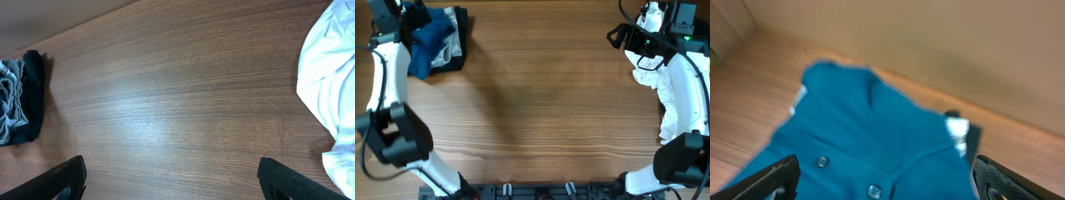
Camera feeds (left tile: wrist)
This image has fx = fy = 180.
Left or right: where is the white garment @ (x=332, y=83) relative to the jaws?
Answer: Right.
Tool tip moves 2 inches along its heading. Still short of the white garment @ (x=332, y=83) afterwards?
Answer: Yep.
